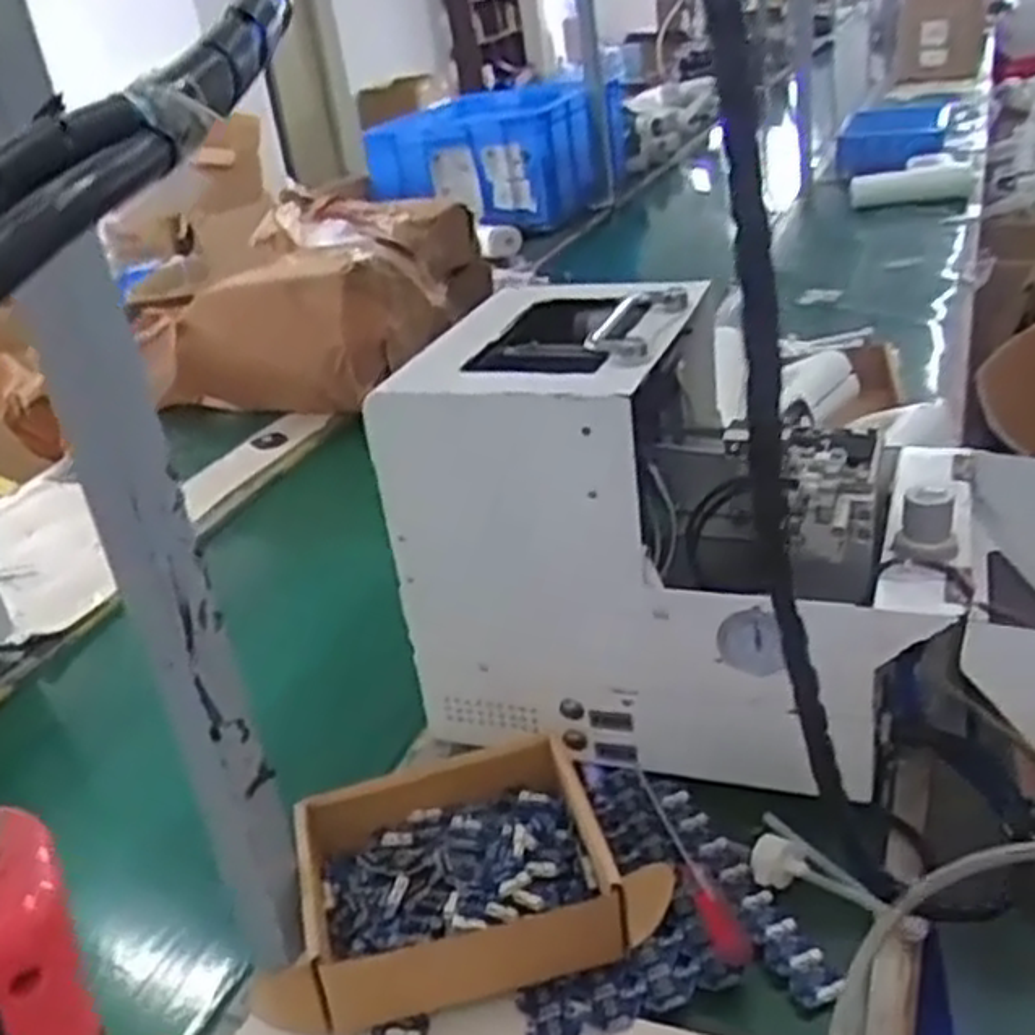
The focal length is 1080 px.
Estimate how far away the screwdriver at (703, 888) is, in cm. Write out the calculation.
Opposite edges: (640, 768), (739, 966)
Physical size across the line of sight ~ 12.9 cm
Size in the image = sqrt((739 - 640)**2 + (966 - 768)**2) = 221 px
Depth = focal length * physical size / size in the image = 1080 * 12.9 / 221 = 63.0 cm
